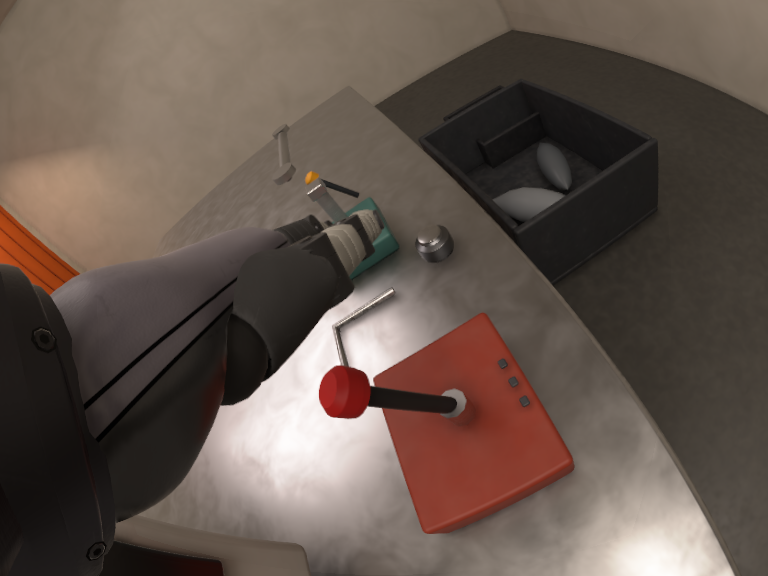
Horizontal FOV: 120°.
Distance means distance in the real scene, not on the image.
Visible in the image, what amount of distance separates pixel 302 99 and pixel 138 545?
3.719 m

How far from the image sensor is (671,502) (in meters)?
0.220

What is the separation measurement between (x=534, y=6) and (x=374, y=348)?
3.665 metres

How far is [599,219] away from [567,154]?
69.0 centimetres

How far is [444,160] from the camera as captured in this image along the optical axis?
5.070 feet

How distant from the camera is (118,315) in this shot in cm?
4.7

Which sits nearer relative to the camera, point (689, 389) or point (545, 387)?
point (545, 387)

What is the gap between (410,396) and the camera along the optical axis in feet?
0.913

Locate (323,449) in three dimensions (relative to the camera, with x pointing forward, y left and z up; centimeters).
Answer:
(45.4, 8.1, -21.7)

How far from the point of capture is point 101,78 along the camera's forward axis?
2364 mm

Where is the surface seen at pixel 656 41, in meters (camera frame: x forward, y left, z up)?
(1.579, -1.846, 1.670)

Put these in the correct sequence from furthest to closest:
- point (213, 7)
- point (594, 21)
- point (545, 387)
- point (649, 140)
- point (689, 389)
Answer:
1. point (213, 7)
2. point (594, 21)
3. point (649, 140)
4. point (689, 389)
5. point (545, 387)

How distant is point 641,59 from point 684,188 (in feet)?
4.840

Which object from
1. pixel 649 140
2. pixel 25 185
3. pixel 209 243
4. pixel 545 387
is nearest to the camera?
pixel 209 243

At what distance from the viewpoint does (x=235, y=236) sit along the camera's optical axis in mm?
100

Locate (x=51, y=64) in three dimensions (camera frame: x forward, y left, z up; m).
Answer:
(2.017, 3.259, 2.190)

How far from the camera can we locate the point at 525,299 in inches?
17.08

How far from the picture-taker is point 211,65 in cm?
271.7

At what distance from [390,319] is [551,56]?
121.17 inches

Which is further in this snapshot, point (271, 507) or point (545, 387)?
point (271, 507)

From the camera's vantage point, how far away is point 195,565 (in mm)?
193

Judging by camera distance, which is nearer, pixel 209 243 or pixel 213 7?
pixel 209 243

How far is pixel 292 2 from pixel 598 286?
10.974 ft
